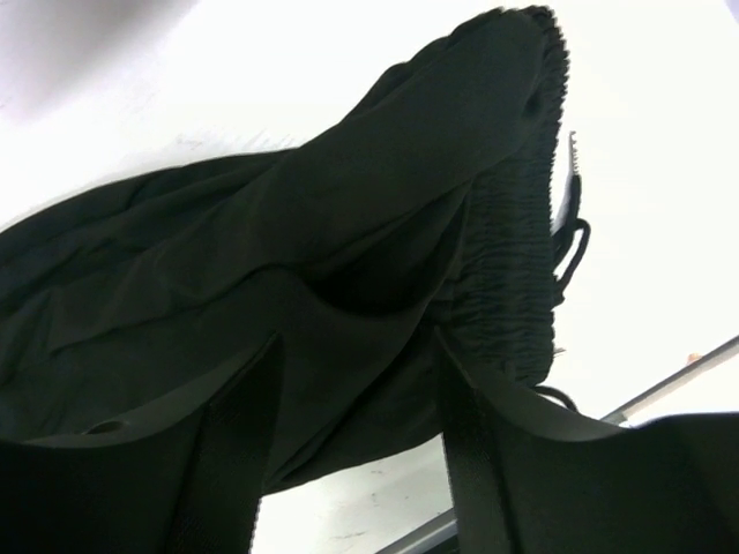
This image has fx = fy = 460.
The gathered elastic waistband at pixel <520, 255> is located 8.5 cm from the end effector's fingertips.
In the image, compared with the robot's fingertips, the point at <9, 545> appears lower.
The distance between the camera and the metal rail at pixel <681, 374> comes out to 25.1 cm.
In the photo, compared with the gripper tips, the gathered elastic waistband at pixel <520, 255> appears higher.
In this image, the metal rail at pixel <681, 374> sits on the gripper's right.
